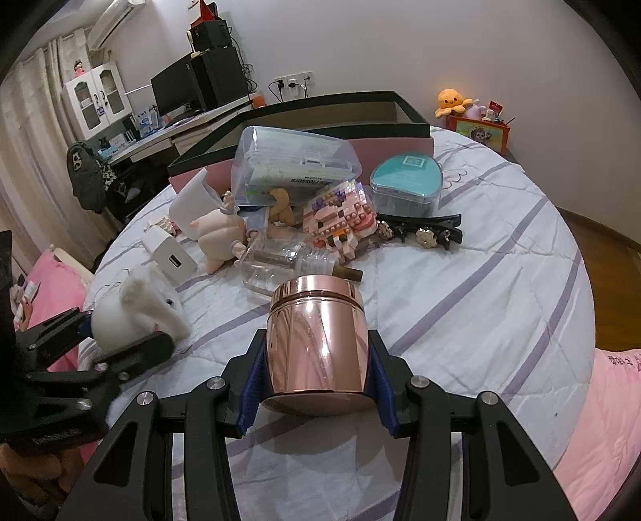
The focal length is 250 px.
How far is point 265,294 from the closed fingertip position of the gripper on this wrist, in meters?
0.048

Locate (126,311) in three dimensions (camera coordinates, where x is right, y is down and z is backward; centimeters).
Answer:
(-10.2, 2.0, -10.4)

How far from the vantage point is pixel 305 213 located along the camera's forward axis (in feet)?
0.576

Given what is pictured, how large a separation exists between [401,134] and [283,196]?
0.380 feet

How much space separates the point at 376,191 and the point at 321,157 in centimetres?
4.6

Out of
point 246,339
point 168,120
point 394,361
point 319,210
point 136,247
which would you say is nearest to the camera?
point 394,361

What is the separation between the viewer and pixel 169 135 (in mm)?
1042

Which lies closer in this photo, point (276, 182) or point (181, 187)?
point (276, 182)

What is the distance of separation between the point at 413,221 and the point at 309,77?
1450mm

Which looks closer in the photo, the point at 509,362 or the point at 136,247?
the point at 509,362

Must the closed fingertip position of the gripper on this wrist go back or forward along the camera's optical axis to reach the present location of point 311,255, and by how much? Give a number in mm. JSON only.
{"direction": "forward", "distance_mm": 20}

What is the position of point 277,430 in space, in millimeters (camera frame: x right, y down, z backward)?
(-18, 71, -97)

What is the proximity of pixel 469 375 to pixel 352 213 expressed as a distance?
0.114 metres

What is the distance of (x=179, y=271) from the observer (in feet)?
0.572

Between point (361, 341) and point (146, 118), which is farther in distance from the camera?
point (146, 118)

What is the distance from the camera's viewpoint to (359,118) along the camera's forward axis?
354 mm

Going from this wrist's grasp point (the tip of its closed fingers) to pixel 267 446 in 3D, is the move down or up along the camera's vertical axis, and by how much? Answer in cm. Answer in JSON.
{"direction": "down", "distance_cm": 4.1}

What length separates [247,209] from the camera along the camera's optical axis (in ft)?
0.588

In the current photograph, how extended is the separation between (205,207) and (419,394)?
0.691 ft

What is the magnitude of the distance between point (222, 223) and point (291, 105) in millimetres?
323

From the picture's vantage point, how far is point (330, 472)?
80mm

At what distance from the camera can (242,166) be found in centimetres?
14.9

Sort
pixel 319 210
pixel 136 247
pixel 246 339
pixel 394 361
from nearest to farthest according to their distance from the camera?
pixel 394 361, pixel 246 339, pixel 319 210, pixel 136 247

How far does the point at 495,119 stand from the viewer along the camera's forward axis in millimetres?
818

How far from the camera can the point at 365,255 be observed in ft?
0.525

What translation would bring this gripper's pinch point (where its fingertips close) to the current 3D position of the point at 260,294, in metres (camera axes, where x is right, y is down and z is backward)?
(-0.036, -0.024, -0.026)

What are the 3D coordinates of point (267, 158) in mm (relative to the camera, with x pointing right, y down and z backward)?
(-32, -77, -148)
